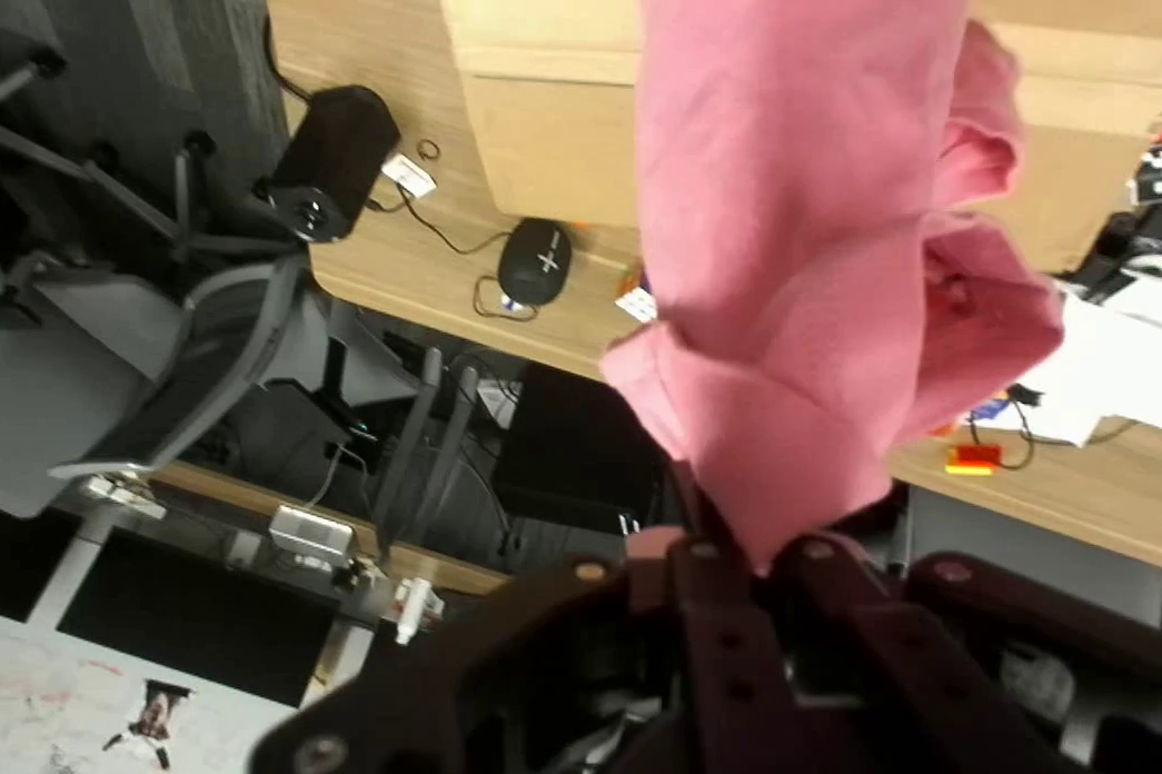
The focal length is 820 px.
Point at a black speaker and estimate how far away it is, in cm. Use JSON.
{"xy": [347, 135], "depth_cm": 97.3}
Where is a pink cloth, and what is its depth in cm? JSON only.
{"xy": [856, 307], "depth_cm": 14.8}
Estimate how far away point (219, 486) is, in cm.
272.7
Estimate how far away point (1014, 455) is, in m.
1.309
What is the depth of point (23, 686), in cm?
279.7
